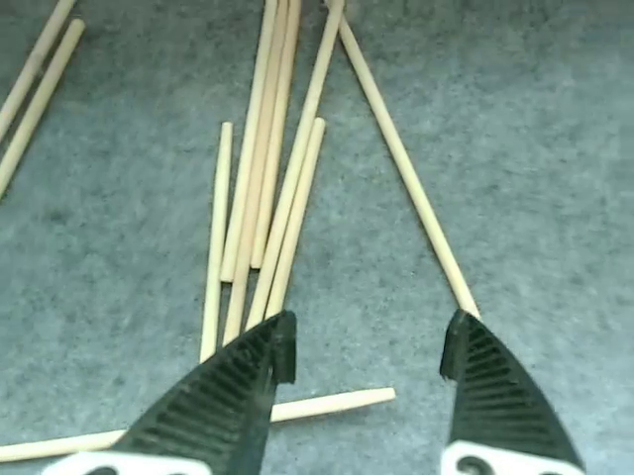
Please tell me the depth of pixel (318,293) as seen from the camera.
Options: 33.4 cm | 21.0 cm
Answer:
21.0 cm
camera distance: the crosswise stick located at (327,403) less than pixel (215,389)?
Options: No | Yes
Answer:
No
Tell me the distance between the camera and the slanting chopstick located at (407,167).
Options: 14.3 cm | 6.2 cm | 21.6 cm | 9.4 cm
Answer:
21.6 cm
Check: pixel (473,327) nearer than 20 cm to camera?
Options: Yes | No
Answer:
Yes
From the camera, how far is pixel (301,245)?
Options: 14.7 cm | 6.7 cm | 9.9 cm | 21.8 cm
Answer:
21.8 cm
What's the camera's distance to pixel (468,294)?
Options: 39.4 cm | 19.9 cm | 10.0 cm | 5.1 cm
Answer:
19.9 cm
Which has more distance from the camera: pixel (613,279) or pixel (88,77)?
Options: pixel (88,77) | pixel (613,279)
Answer:
pixel (88,77)
